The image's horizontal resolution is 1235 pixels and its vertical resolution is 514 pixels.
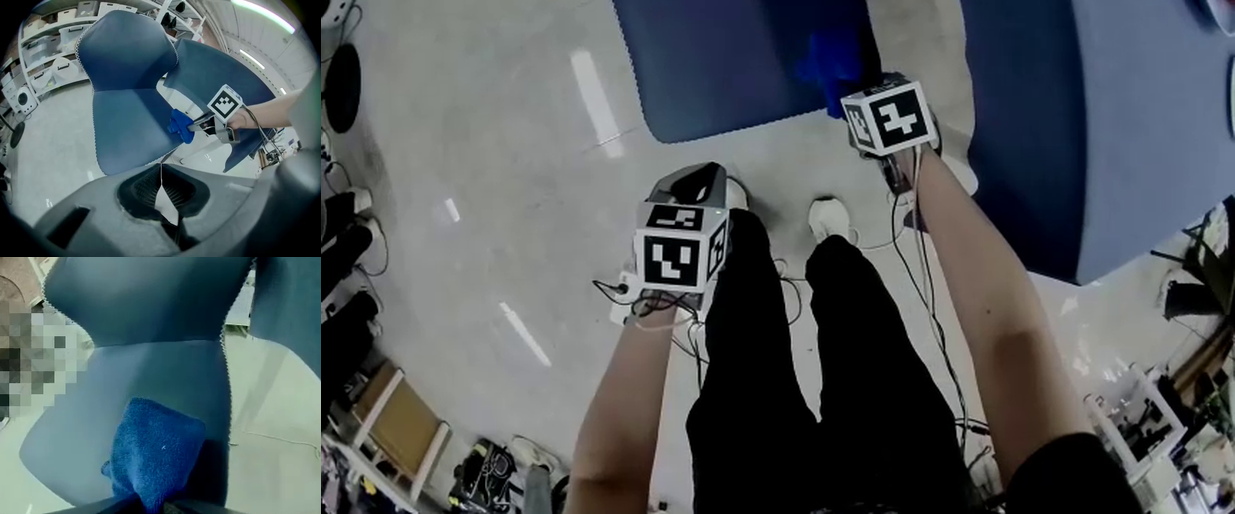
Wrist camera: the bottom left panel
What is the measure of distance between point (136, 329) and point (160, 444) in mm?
334

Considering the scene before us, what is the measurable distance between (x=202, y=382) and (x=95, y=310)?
0.326 m

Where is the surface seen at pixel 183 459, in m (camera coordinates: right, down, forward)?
(0.018, 0.056, 0.096)

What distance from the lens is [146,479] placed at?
0.291ft

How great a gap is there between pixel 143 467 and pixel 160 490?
0.88 inches

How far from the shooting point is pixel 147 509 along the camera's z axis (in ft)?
0.255

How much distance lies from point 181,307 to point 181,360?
0.402ft

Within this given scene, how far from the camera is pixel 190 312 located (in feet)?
1.021

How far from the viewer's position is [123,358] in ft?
1.167

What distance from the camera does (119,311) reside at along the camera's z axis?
1.124 feet

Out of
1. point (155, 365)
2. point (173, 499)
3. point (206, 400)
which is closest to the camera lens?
point (173, 499)

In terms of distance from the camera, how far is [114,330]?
1.249 feet

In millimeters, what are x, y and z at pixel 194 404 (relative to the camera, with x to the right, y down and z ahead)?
(54, 27, 214)

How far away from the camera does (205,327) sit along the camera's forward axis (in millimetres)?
324

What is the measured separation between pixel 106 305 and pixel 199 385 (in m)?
0.299

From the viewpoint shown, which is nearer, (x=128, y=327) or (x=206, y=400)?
(x=206, y=400)

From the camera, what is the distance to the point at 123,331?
37.7 cm

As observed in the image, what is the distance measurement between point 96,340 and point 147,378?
0.252 metres

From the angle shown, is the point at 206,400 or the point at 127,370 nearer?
the point at 206,400

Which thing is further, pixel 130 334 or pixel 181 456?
pixel 130 334

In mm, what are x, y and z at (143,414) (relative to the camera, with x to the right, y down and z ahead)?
(-15, 25, 117)

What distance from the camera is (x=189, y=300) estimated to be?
29.5cm

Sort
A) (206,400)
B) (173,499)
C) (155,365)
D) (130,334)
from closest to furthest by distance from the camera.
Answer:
(173,499) < (206,400) < (155,365) < (130,334)
